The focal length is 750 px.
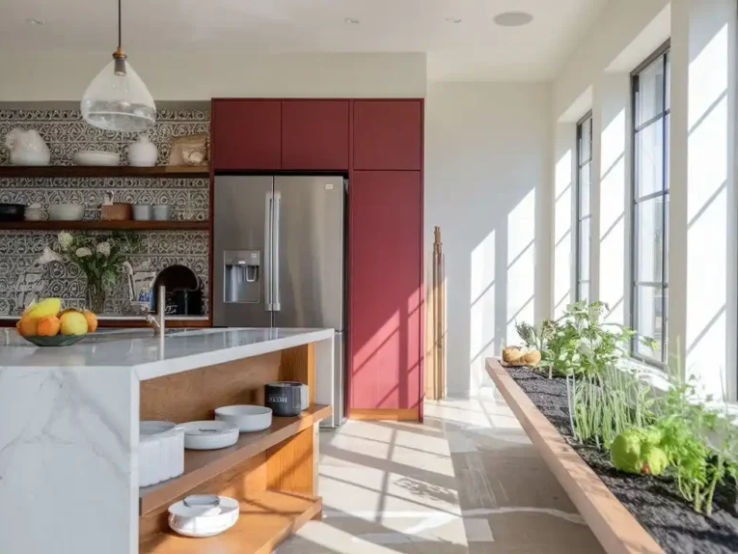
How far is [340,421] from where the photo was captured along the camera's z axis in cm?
543

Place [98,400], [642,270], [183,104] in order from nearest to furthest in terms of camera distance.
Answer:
1. [98,400]
2. [642,270]
3. [183,104]

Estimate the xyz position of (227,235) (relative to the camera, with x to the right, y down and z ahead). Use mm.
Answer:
(-1037, -307, 5476)

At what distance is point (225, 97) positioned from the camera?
5.71 meters

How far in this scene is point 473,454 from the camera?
462 centimetres

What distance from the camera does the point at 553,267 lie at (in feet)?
21.9

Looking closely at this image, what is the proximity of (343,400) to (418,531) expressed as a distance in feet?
8.00

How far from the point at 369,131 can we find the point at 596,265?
193 cm

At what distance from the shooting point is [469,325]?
6.80 meters

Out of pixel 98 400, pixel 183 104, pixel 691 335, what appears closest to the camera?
pixel 98 400

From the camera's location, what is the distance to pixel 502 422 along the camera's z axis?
5590mm

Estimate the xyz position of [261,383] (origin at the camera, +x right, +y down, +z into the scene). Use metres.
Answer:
(-0.47, 0.46, 3.26)

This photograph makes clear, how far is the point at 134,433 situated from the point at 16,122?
5.09 m

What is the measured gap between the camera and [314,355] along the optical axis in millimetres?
3495

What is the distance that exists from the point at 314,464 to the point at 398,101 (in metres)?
3.21

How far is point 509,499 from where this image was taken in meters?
3.65

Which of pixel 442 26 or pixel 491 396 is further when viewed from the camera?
pixel 491 396

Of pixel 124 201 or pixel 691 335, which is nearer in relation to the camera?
pixel 691 335

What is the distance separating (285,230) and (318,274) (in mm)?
406

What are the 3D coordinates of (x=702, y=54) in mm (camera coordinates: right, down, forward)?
(1559, -1039, 3507)

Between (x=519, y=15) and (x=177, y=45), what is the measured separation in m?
2.51

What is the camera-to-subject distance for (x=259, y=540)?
108 inches

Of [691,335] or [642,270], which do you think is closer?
[691,335]
